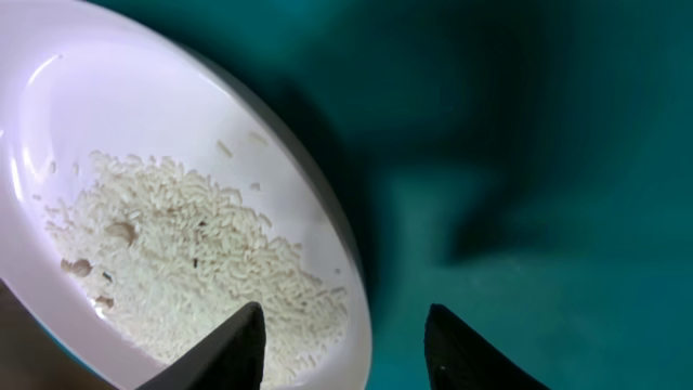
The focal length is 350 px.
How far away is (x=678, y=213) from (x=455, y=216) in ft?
0.176

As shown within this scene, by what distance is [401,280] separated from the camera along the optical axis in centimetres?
12.4

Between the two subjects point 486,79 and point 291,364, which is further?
point 291,364

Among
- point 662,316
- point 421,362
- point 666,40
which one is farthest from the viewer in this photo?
point 421,362

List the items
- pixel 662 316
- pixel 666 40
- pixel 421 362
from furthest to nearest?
pixel 421 362, pixel 662 316, pixel 666 40

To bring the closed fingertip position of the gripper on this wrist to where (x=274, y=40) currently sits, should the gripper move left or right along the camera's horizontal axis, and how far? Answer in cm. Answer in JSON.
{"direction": "left", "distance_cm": 2.0}

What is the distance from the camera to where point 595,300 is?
0.341 ft

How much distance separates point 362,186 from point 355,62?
3.8 centimetres

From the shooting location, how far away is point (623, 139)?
84 mm

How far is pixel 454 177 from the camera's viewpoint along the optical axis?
0.335 ft

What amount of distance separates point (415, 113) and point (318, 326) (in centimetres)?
8.7

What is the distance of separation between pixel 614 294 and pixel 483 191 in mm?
49

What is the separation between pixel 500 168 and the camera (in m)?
0.097

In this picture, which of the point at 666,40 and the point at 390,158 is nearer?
the point at 666,40

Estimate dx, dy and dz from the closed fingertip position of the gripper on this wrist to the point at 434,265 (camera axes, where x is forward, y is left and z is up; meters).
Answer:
(0.022, -0.031, 0.011)

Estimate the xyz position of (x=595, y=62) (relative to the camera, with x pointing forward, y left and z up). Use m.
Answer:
(0.080, -0.058, 0.030)

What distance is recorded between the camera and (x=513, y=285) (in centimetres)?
11.0

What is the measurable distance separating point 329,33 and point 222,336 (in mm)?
80

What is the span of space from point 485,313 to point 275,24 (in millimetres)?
113

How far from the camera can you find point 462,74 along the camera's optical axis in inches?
3.54

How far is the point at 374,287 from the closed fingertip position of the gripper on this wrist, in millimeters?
36

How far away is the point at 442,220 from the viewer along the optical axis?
10.9cm

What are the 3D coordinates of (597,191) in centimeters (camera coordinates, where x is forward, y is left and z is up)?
(9.1, -6.6, 0.1)

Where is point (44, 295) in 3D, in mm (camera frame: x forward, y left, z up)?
(189, 162, -55)

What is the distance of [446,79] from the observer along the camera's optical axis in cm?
9.2

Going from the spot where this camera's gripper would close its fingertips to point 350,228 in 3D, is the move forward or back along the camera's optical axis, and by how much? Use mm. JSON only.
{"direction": "forward", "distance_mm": 24}
